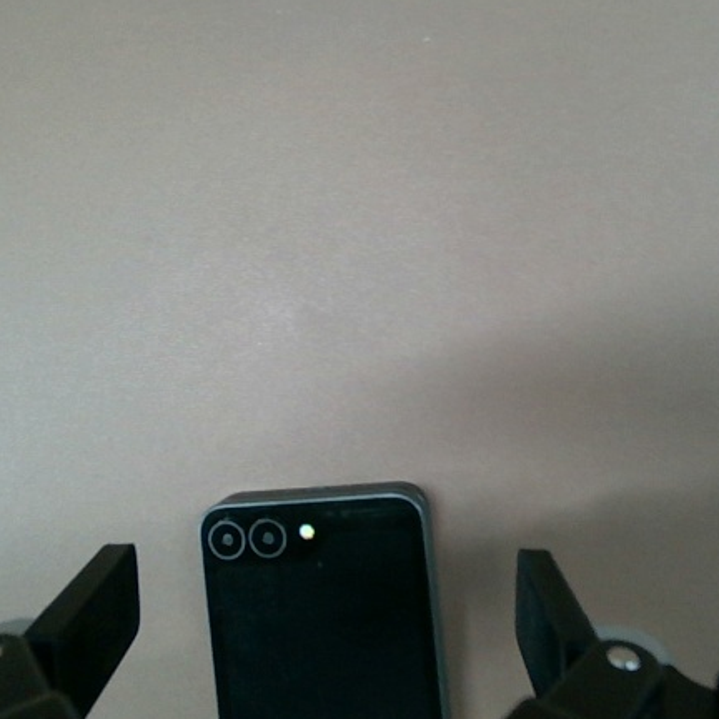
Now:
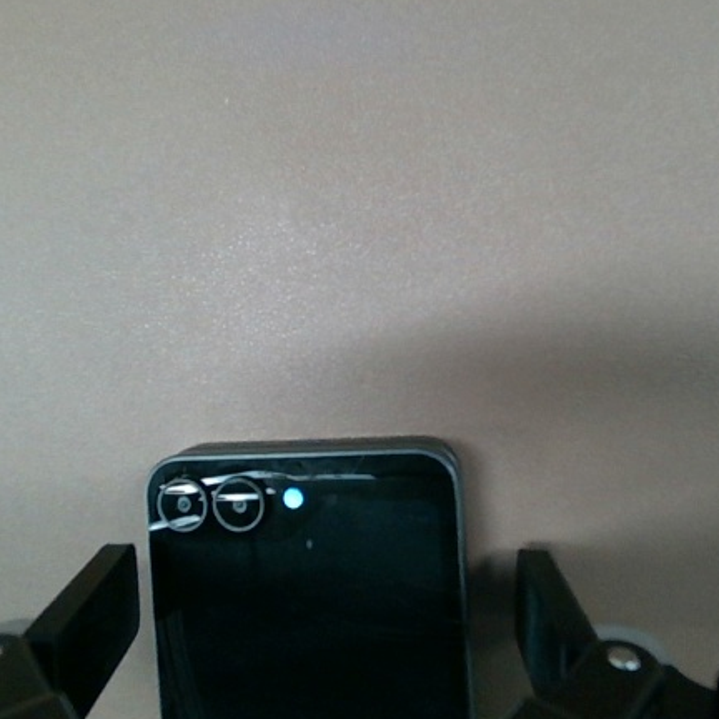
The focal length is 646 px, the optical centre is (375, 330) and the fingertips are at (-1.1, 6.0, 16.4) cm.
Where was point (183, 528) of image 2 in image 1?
[228, 557]
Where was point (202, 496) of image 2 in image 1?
[241, 533]
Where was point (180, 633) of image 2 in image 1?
[229, 648]
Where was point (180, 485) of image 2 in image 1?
[224, 525]
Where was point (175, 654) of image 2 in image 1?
[227, 669]
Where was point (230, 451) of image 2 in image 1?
[260, 499]
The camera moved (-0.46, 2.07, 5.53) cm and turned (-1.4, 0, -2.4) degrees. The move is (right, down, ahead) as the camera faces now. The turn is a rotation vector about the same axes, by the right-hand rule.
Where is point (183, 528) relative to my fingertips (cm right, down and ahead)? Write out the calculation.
Match in image 1: (228, 557)
Lens distortion: small
Without the rotation = (228, 557) rotated by (1.4, 0, 2.4) degrees = (220, 533)
Parallax in x = 220 - 183 = 37 px
Pixels from centre = 220 - 375 = -155 px
Depth = (focal length * move right - pixels from centre * move ahead) / parallax = (646 * (-0.46) - (-155) * 5.53) / 37 = (-297.16 - (-857.15)) / 37 = 559.99 / 37 = 15.1 cm
Right of the camera = (x - centre x) * depth / focal length = (183 - 375) * 15.1 / 646 = -4.5 cm
Down from the camera = (y - centre y) * depth / focal length = (528 - 330) * 15.1 / 646 = 4.6 cm
From the fingertips = (right, down, depth) - fingertips = (-4.5, 4.6, 15.1) - (-1.1, 6.0, 16.4) = (-3.4, -1.4, -1.3) cm
If I closed now, would that point be between the fingertips? maybe
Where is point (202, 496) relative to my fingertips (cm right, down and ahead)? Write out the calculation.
Match in image 1: (241, 533)
Lens distortion: small
Without the rotation = (241, 533) rotated by (1.4, 0, 2.4) degrees = (234, 510)
Parallax in x = 234 - 202 = 32 px
Pixels from centre = 234 - 375 = -141 px
Depth = (focal length * move right - pixels from centre * move ahead) / parallax = (646 * (-0.46) - (-141) * 5.53) / 32 = (-297.16 - (-779.73)) / 32 = 482.57 / 32 = 15.1 cm
Right of the camera = (x - centre x) * depth / focal length = (202 - 375) * 15.1 / 646 = -4.0 cm
Down from the camera = (y - centre y) * depth / focal length = (496 - 330) * 15.1 / 646 = 3.9 cm
From the fingertips = (right, down, depth) - fingertips = (-4.0, 3.9, 15.1) - (-1.1, 6.0, 16.4) = (-2.9, -2.1, -1.3) cm
If I closed now, would that point be between the fingertips? no
